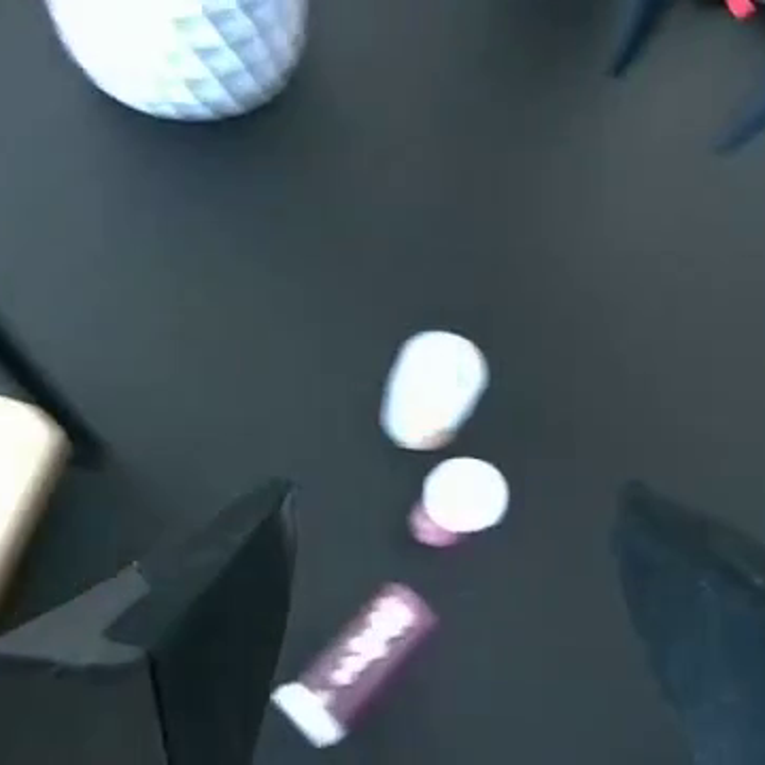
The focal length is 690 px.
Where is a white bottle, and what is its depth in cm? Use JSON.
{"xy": [192, 60], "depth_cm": 33.6}
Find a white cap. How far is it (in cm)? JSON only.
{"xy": [466, 485], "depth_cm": 25.2}
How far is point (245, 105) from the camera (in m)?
0.375
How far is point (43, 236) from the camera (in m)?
0.336
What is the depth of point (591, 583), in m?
0.306
